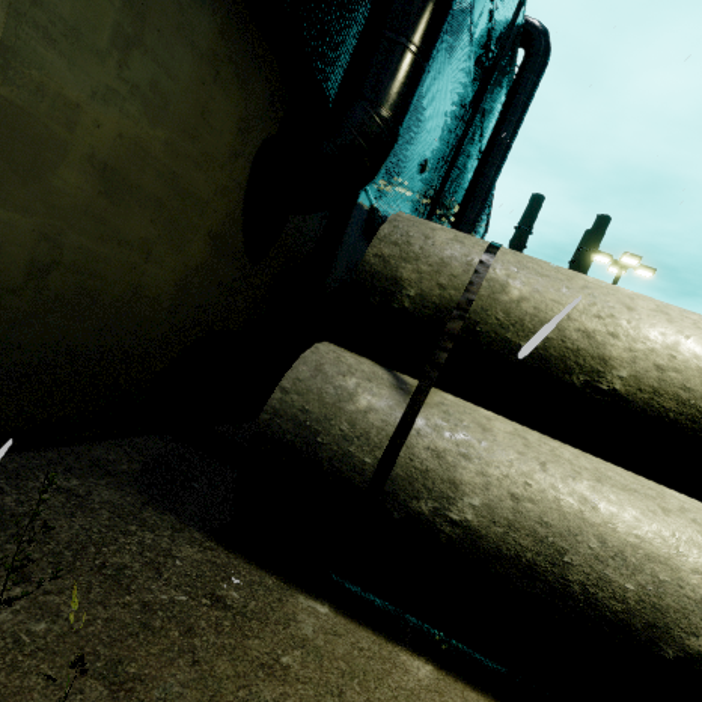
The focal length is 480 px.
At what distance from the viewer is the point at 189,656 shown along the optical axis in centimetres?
269

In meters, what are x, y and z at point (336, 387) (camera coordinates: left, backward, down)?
(0.13, -4.28, 0.34)

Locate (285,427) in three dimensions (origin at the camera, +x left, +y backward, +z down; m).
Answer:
(0.57, -4.08, 0.66)

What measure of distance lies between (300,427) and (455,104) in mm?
14141

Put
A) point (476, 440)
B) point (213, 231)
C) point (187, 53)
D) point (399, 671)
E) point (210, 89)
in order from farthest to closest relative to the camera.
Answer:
point (213, 231)
point (210, 89)
point (187, 53)
point (476, 440)
point (399, 671)

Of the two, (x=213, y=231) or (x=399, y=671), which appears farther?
(x=213, y=231)

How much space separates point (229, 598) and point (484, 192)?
18.8 metres

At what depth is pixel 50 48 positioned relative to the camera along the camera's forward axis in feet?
11.6

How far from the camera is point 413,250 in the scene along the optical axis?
16.7ft

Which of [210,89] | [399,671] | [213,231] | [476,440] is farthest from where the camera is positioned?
[213,231]

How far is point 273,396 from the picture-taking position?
4195 millimetres

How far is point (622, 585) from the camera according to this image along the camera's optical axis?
3429 millimetres

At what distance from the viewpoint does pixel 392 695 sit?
310cm

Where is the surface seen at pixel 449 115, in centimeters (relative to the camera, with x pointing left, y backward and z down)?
(-291, -1500, -696)

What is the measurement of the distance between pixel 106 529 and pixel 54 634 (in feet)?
3.91

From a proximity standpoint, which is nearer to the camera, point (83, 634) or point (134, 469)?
point (83, 634)

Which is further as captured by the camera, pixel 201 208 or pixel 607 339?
pixel 201 208

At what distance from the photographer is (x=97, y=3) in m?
3.75

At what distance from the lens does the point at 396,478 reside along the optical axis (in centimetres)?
384

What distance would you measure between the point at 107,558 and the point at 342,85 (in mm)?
5925

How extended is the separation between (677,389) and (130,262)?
5376 millimetres

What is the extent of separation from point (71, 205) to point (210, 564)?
323cm

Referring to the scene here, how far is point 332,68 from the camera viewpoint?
7407 mm
